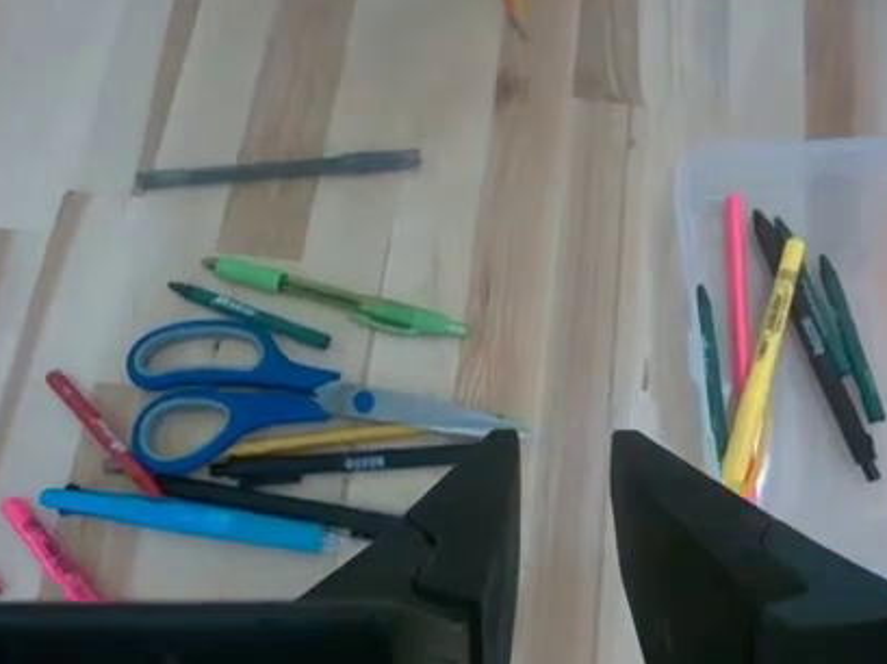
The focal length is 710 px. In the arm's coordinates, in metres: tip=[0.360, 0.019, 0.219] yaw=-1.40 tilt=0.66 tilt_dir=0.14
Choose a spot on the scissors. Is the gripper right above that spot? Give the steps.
Scissors: at (272, 393)
Spot straight below the gripper: (509, 522)
Gap right in the picture ≈ -0.114 m
Gap up in the picture ≈ 0.058 m
Picture right, in the arm's axes = (cos(yaw), sin(yaw)) = (cos(-1.40), sin(-1.40)) = (0.170, -0.985)
Picture up, in the arm's axes = (-sin(yaw), cos(yaw)) = (0.985, 0.170)
Move = gap right × picture right + gap up × picture up = -0.114 × (0.170, -0.985) + 0.058 × (0.985, 0.170) = (0.038, 0.122) m
Target = tip + move = (0.360, 0.019) + (0.038, 0.122) = (0.398, 0.141) m
Length of the move = √(0.038² + 0.122²) = 0.128 m
Lined up (within 0.02 m)? 0.128 ≥ 0.02, so no
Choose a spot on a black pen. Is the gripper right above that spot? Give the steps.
Black pen: at (768, 237)
Spot straight below the gripper: (509, 522)
Gap right in the picture ≈ 0.134 m
Gap up in the picture ≈ 0.143 m
Picture right, in the arm's axes = (cos(yaw), sin(yaw)) = (cos(-1.40), sin(-1.40)) = (0.170, -0.985)
Picture up, in the arm's axes = (-sin(yaw), cos(yaw)) = (0.985, 0.170)
Move = gap right × picture right + gap up × picture up = 0.134 × (0.170, -0.985) + 0.143 × (0.985, 0.170) = (0.164, -0.108) m
Target = tip + move = (0.360, 0.019) + (0.164, -0.108) = (0.524, -0.089) m
Length of the move = √(0.164² + (-0.108)²) = 0.196 m
Lined up (within 0.02 m)? 0.196 ≥ 0.02, so no
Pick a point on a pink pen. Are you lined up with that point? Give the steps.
Pink pen: at (16, 508)
Spot straight below the gripper: (509, 522)
Gap right in the picture ≈ -0.229 m
Gap up in the picture ≈ 0.004 m
Picture right, in the arm's axes = (cos(yaw), sin(yaw)) = (cos(-1.40), sin(-1.40)) = (0.170, -0.985)
Picture up, in the arm's axes = (-sin(yaw), cos(yaw)) = (0.985, 0.170)
Move = gap right × picture right + gap up × picture up = -0.229 × (0.170, -0.985) + 0.004 × (0.985, 0.170) = (-0.035, 0.226) m
Target = tip + move = (0.360, 0.019) + (-0.035, 0.226) = (0.325, 0.245) m
Length of the move = √((-0.035)² + 0.226²) = 0.229 m
Lined up (within 0.02 m)? 0.229 ≥ 0.02, so no
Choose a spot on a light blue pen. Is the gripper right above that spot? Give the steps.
Light blue pen: at (165, 515)
Spot straight below the gripper: (509, 522)
Gap right in the picture ≈ -0.155 m
Gap up in the picture ≈ 0.001 m
Picture right, in the arm's axes = (cos(yaw), sin(yaw)) = (cos(-1.40), sin(-1.40)) = (0.170, -0.985)
Picture up, in the arm's axes = (-sin(yaw), cos(yaw)) = (0.985, 0.170)
Move = gap right × picture right + gap up × picture up = -0.155 × (0.170, -0.985) + 0.001 × (0.985, 0.170) = (-0.025, 0.153) m
Target = tip + move = (0.360, 0.019) + (-0.025, 0.153) = (0.335, 0.172) m
Length of the move = √((-0.025)² + 0.153²) = 0.155 m
Lined up (within 0.02 m)? 0.155 ≥ 0.02, so no
